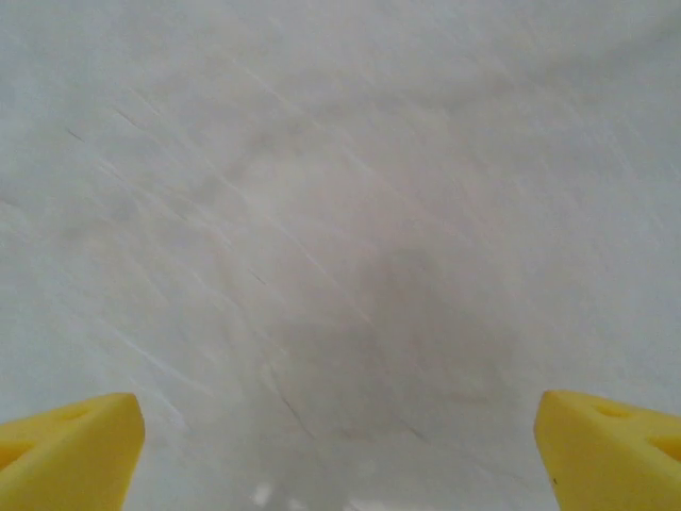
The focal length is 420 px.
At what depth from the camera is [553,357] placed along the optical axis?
0.465ft

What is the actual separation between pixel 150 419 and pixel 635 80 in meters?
0.216

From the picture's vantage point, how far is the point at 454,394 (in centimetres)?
14.6

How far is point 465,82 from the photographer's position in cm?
15.1

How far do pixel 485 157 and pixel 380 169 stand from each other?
3.8 centimetres

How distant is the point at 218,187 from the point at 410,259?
0.078m

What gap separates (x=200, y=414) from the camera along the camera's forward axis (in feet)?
0.521

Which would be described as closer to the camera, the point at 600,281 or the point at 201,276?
the point at 600,281

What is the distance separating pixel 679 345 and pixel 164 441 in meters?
0.186

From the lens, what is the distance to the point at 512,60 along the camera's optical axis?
0.488ft

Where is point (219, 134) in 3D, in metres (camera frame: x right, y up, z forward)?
(-0.045, 0.048, 0.163)

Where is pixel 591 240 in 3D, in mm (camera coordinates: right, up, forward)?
(88, 6, 142)

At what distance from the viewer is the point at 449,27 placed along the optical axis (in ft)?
0.500

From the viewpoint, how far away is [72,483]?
0.233 ft

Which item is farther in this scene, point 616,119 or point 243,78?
point 243,78

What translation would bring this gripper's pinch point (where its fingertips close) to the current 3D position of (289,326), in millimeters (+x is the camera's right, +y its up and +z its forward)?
(-17, 9, 63)

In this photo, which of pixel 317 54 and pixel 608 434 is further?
pixel 317 54

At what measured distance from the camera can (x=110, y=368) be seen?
0.165 meters

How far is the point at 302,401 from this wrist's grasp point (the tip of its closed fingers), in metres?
0.065

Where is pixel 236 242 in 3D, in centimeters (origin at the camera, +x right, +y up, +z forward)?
(-3.7, 0.6, 16.0)

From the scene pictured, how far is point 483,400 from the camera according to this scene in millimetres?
144

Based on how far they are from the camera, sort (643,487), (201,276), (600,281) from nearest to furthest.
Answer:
(643,487) → (600,281) → (201,276)

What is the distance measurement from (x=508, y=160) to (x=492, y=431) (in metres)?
0.095

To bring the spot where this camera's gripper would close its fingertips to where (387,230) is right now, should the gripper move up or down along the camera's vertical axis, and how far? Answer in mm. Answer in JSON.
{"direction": "up", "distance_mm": 45}

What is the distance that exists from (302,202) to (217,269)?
0.137 ft

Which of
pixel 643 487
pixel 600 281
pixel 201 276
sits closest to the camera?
pixel 643 487

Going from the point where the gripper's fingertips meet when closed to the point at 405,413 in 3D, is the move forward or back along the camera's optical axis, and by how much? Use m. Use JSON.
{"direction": "forward", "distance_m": 0.055}
